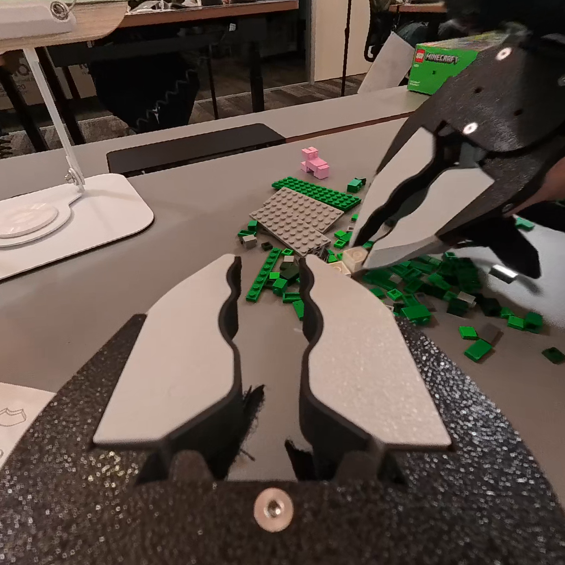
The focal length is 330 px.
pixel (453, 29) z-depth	84.9 inches
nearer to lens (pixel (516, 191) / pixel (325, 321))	pixel (325, 321)
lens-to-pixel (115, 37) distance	52.0 inches
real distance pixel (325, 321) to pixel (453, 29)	112.0 inches
